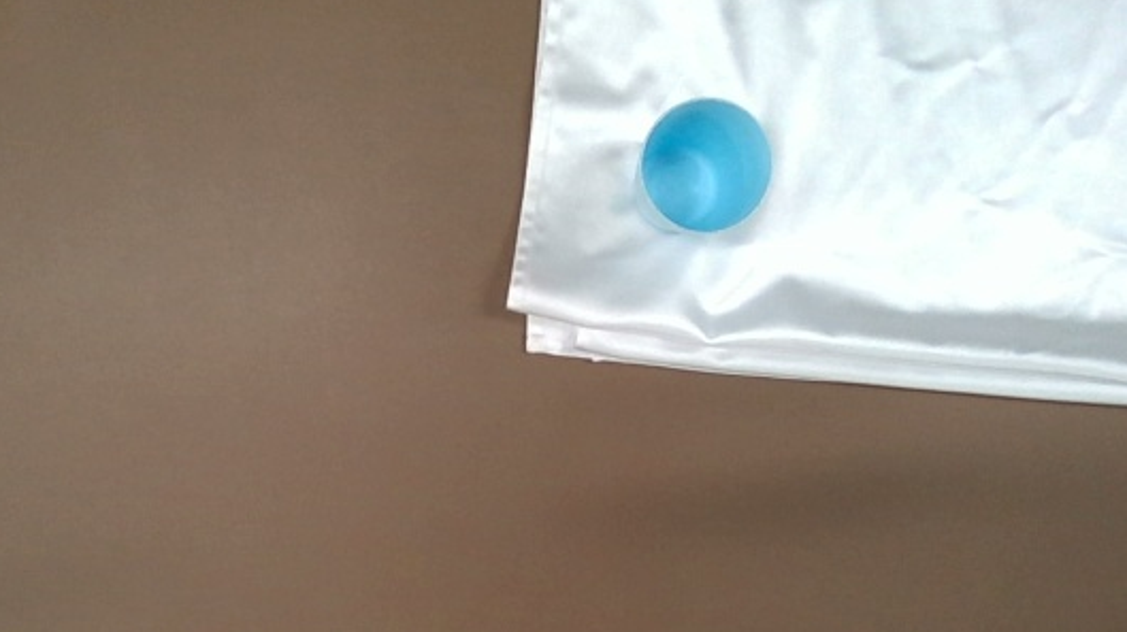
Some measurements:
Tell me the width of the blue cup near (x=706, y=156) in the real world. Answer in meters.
0.073 m
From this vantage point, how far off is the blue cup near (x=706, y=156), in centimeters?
47.3 cm
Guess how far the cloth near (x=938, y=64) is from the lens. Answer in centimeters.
53.4 cm
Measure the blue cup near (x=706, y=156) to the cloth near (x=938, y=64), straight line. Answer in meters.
0.198 m
